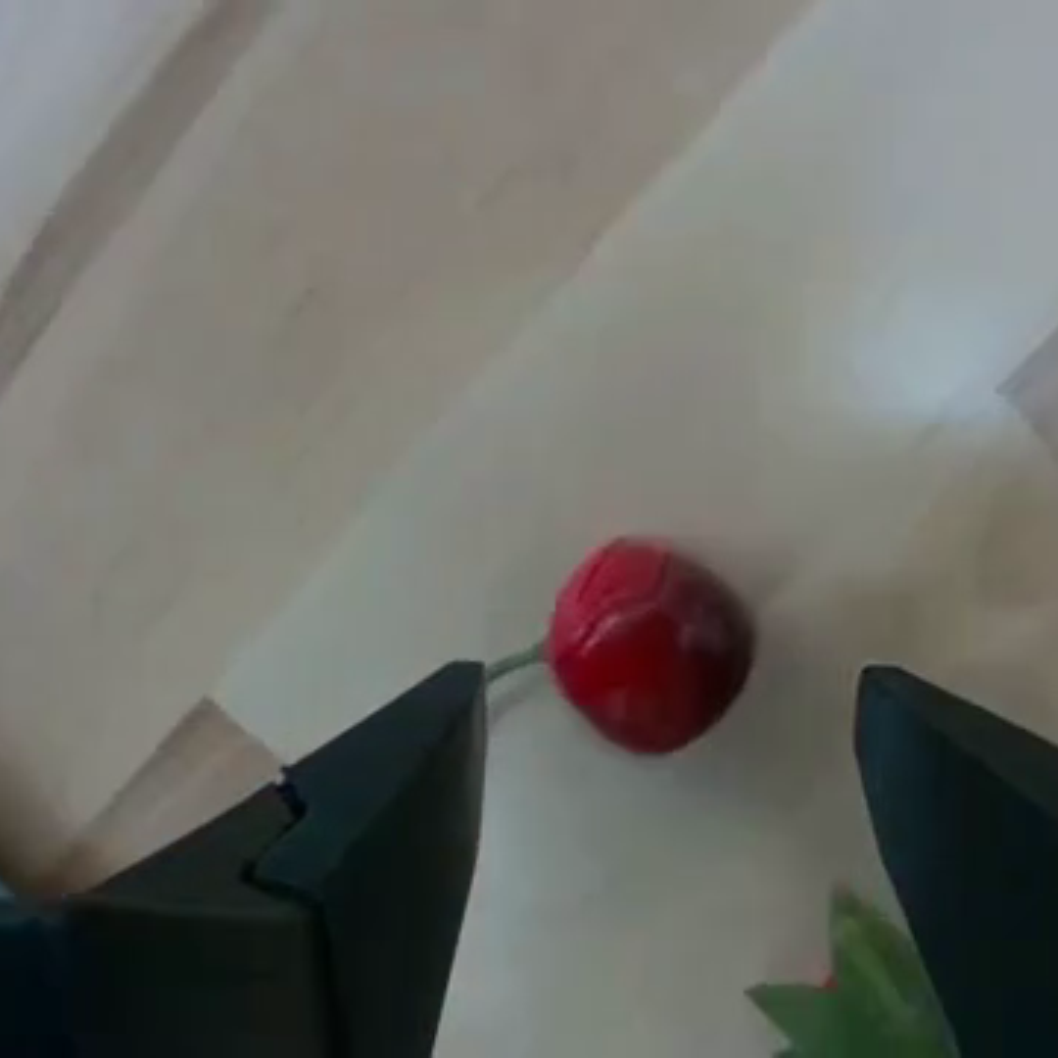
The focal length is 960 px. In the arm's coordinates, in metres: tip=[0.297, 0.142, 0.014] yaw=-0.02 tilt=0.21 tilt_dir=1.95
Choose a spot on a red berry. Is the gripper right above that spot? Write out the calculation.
Red berry: pixel (645, 645)
Going straight down, the gripper lands at: (674, 703)
Gap right in the picture ≈ -0.003 m
Gap up in the picture ≈ 0.009 m
Picture right, in the arm's axes = (cos(yaw), sin(yaw)) = (cos(-0.02), sin(-0.02)) = (1.000, -0.020)
Picture up, in the arm's axes = (-sin(yaw), cos(yaw)) = (0.020, 1.000)
Move = gap right * picture right + gap up * picture up = -0.003 * (1.000, -0.020) + 0.009 * (0.020, 1.000) = (-0.003, 0.009) m
Target = tip + move = (0.297, 0.142) + (-0.003, 0.009) = (0.294, 0.151) m
Length of the move = sqrt((-0.003)^2 + 0.009^2) = 0.009 m
Lined up (within 0.02 m)? 0.009 < 0.02, so yes
